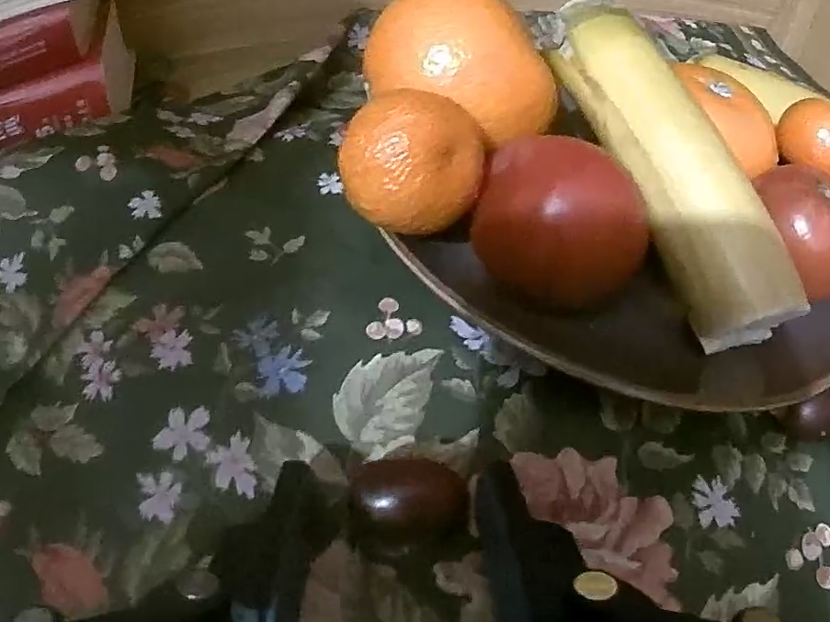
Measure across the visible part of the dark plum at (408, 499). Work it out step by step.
True span ≈ 1.9 cm
Edges: (405, 457), (413, 543)
Span in pixels = sqrt((413 - 405)^2 + (543 - 457)^2) = 86 px
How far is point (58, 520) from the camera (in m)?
0.113
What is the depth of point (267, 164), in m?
0.198
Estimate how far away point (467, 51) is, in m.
0.144
